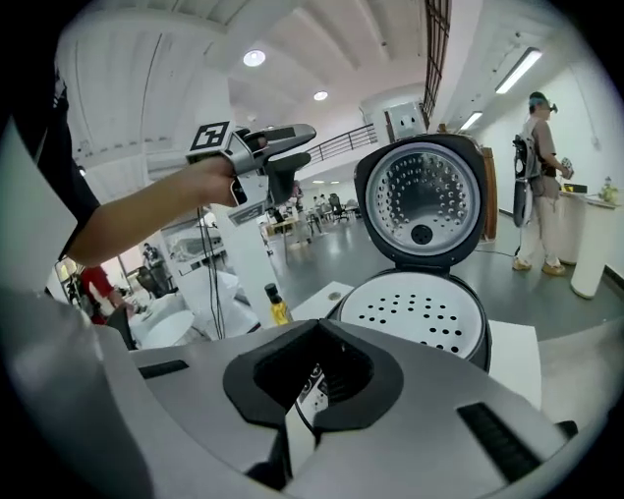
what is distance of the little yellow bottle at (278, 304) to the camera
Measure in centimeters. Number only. 40.3
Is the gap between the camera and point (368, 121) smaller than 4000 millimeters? nope
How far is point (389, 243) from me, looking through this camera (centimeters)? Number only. 32.6
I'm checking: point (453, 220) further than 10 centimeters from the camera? yep
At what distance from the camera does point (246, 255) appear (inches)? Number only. 44.2
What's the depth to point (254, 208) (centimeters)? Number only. 18.9
